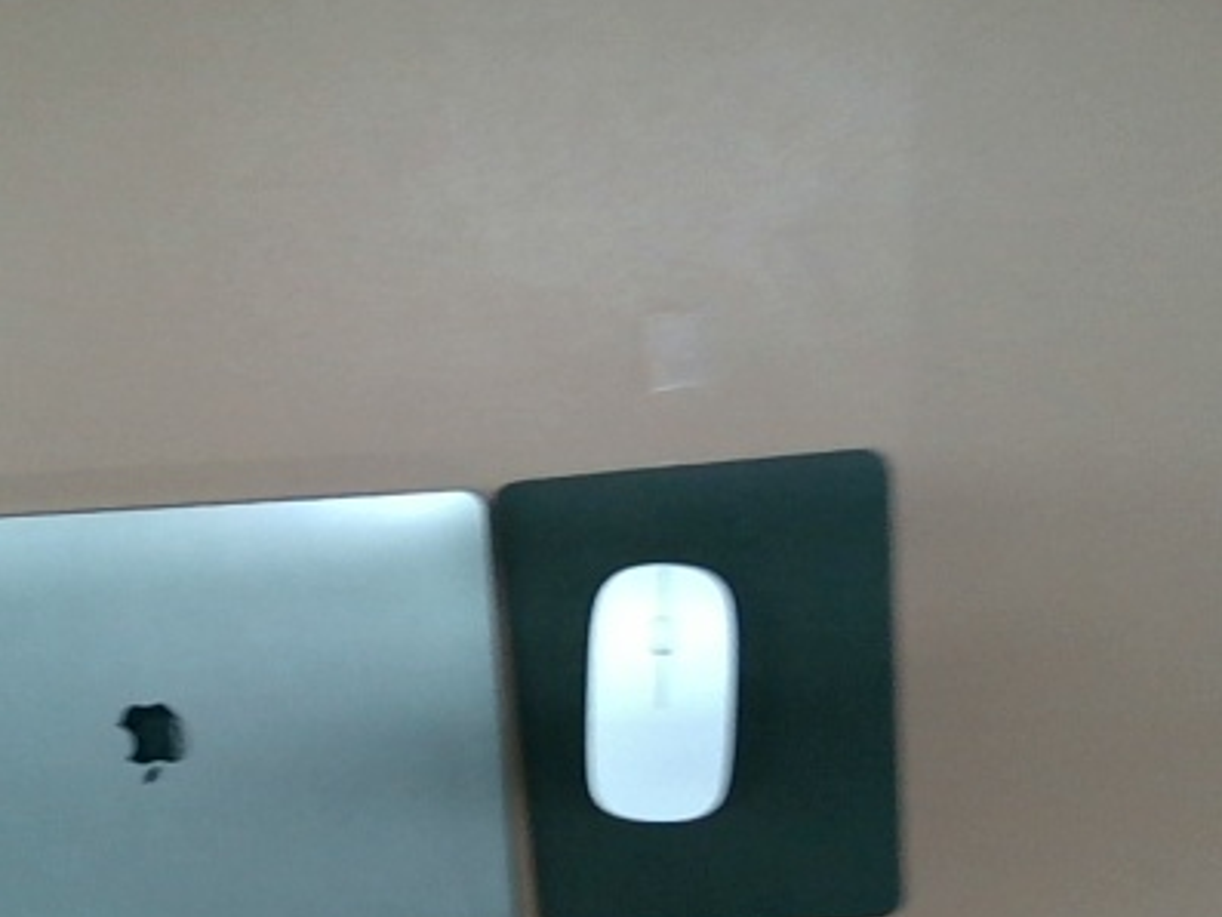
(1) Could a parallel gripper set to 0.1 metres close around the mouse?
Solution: Yep
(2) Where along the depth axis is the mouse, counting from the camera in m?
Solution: 0.506 metres
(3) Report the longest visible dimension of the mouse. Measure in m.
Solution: 0.115 metres
